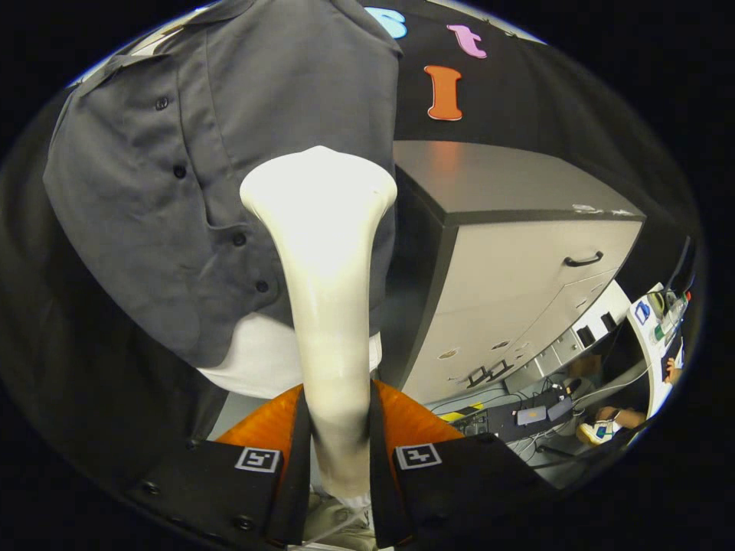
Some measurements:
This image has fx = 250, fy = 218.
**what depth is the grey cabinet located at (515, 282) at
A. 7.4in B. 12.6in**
B

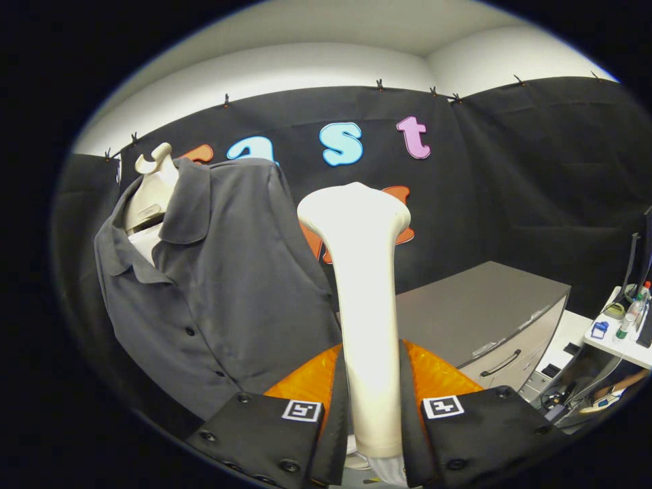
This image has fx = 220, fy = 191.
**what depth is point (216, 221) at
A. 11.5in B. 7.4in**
A

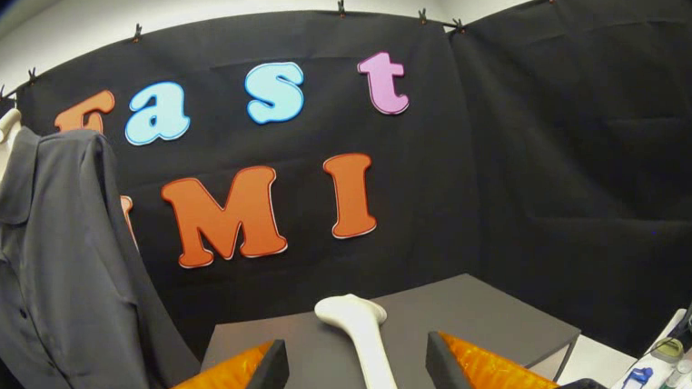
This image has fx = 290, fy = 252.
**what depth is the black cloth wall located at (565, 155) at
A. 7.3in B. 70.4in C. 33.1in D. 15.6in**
C

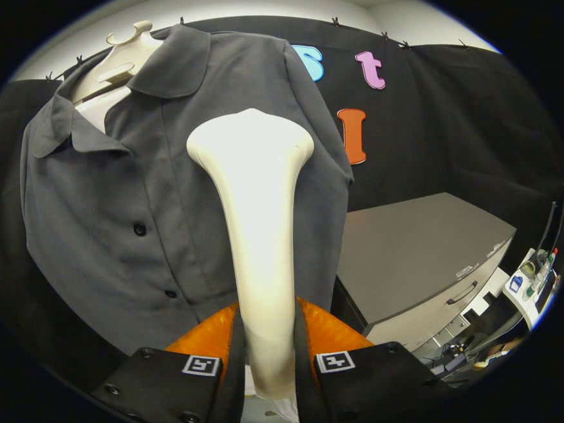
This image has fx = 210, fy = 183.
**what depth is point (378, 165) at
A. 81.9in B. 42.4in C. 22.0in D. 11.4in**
B

